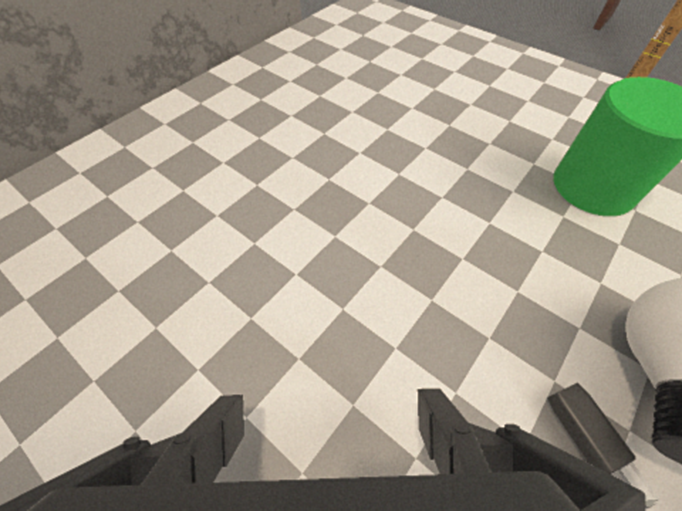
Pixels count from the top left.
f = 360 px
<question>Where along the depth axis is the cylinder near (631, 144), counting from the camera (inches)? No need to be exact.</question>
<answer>8 inches</answer>
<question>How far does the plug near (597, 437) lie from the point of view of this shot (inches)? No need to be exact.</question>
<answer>6 inches</answer>
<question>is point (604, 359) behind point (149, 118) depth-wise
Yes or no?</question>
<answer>no</answer>
